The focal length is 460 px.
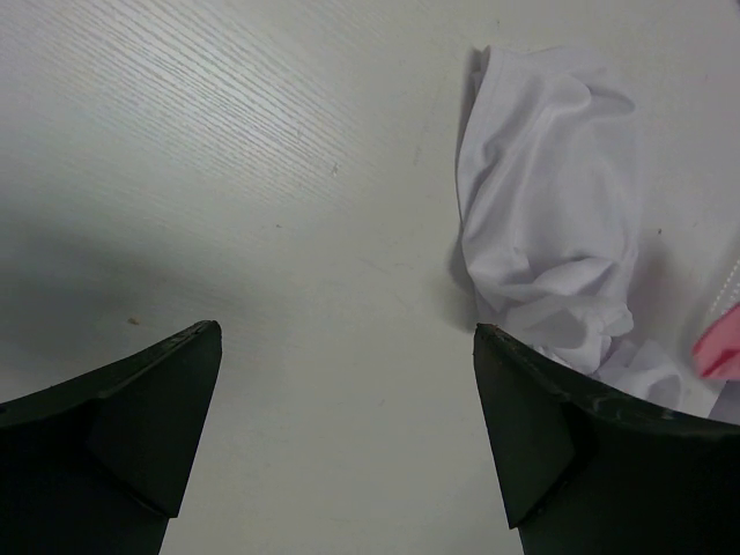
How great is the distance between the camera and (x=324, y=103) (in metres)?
0.278

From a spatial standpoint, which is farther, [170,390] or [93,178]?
[93,178]

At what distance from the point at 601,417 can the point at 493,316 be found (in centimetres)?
32.4

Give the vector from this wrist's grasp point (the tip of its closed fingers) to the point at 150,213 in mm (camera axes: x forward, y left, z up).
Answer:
(99, 110, 54)

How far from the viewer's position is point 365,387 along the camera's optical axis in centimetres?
35.8

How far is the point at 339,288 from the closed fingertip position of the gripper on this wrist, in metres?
0.172

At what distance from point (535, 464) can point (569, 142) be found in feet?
1.187

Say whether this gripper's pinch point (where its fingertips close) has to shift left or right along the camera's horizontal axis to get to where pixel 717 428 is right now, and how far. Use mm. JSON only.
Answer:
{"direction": "right", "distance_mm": 56}

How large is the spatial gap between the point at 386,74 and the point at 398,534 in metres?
0.399

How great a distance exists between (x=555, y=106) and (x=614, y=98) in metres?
0.074

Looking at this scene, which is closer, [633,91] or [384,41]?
[384,41]

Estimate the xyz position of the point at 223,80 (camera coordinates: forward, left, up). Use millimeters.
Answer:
(247, 75, 111)

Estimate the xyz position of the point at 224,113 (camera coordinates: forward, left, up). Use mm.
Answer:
(252, 76, 94)

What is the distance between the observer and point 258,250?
0.932 ft

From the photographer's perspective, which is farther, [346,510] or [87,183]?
[346,510]

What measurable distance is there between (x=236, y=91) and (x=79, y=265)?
0.127 metres

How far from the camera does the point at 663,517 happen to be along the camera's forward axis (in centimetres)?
5.9

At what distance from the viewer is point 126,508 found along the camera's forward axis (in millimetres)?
93

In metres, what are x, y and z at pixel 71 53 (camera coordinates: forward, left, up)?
(0.213, 0.137, 0.108)

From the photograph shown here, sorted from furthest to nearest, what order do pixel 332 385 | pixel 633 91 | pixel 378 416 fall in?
pixel 633 91, pixel 378 416, pixel 332 385

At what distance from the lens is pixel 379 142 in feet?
0.997

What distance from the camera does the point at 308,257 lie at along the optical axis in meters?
0.302

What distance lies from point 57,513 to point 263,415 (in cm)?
25.4

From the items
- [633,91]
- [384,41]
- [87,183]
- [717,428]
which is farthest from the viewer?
[633,91]

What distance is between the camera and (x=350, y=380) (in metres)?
0.349

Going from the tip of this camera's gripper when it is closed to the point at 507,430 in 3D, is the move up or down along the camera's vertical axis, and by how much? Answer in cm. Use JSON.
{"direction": "down", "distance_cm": 2.1}

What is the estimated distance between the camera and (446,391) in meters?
0.404
